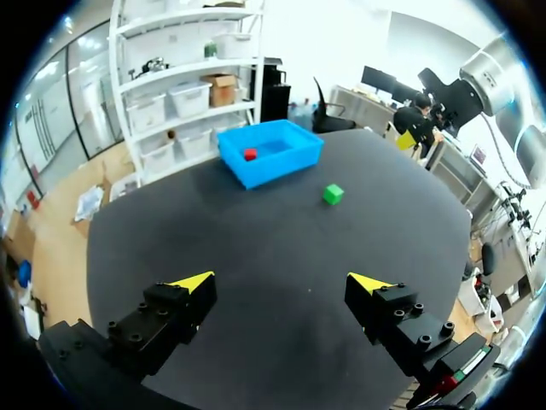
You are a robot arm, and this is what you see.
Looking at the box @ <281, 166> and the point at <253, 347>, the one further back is the box @ <281, 166>.
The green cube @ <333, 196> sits 37.1 cm from the camera.
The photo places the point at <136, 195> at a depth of 33.7 cm.
